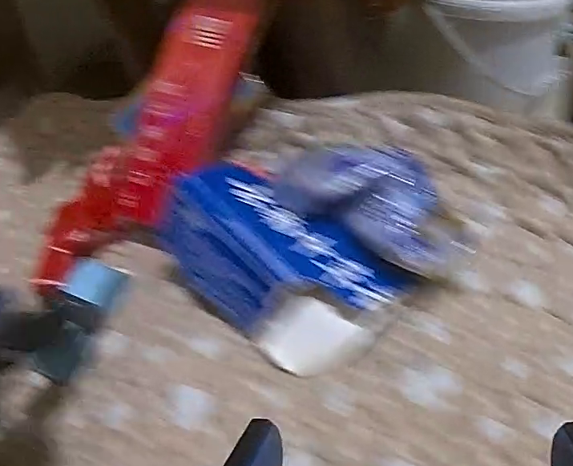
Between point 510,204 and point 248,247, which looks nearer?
point 248,247

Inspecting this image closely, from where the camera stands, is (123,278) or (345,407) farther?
(123,278)

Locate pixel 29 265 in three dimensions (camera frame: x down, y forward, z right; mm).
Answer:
(15, 286, -168)

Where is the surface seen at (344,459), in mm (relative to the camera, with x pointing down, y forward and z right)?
(79, 159, 18)

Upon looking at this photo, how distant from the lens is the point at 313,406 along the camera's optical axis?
17.6cm

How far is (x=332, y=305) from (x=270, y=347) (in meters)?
0.030

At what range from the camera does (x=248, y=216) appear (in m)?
0.199

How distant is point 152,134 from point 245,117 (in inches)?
2.16

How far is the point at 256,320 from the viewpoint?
0.191 m

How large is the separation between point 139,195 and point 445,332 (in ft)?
0.547

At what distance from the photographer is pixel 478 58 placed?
0.692 meters

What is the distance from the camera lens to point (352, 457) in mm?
158

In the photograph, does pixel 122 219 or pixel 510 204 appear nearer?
pixel 510 204

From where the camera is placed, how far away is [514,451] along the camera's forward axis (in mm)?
142

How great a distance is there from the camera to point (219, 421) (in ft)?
0.591

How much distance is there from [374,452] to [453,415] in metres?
0.032

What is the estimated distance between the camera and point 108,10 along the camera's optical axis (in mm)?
255

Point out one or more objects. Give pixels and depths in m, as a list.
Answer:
- white bucket (503, 18): 0.628 m
- blue printed box (264, 251): 0.190 m
